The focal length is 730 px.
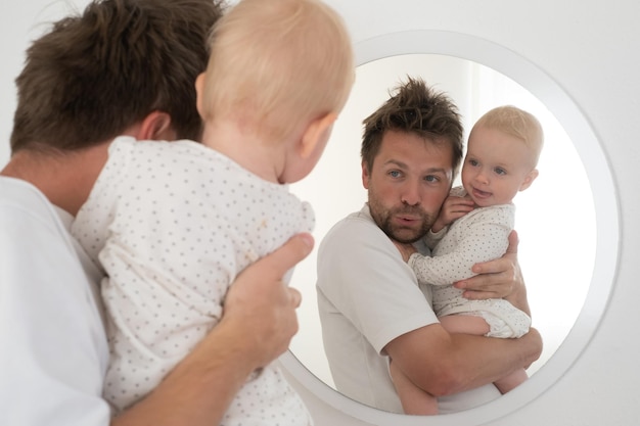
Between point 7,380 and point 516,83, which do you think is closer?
point 7,380

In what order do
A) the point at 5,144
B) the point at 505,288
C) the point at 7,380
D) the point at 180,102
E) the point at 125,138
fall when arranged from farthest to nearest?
the point at 5,144 → the point at 505,288 → the point at 180,102 → the point at 125,138 → the point at 7,380

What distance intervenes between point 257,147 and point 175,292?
22 cm

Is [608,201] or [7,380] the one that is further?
[608,201]

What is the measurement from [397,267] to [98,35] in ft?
2.39

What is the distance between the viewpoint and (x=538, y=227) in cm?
147

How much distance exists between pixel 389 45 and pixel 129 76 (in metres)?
0.66

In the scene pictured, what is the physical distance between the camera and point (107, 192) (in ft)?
3.04

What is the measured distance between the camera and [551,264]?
58.2 inches

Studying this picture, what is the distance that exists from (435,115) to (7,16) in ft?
3.58

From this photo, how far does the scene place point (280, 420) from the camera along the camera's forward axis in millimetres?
953

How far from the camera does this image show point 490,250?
144cm

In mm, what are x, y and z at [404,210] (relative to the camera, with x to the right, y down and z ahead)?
(173, -4, 1488)

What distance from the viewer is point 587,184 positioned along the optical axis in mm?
1491

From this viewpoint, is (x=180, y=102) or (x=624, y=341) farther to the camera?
(x=624, y=341)

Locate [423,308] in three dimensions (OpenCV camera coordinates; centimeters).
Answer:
(21, 19, 144)

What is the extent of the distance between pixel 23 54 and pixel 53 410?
1.27 m

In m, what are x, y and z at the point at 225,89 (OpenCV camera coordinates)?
(-0.12, -0.16, 0.94)

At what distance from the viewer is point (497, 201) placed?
1.45 m

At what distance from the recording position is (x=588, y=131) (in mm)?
1503

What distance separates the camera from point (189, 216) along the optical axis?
893mm

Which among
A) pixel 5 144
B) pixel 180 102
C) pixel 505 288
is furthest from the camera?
pixel 5 144

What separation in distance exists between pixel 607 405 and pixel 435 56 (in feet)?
2.71
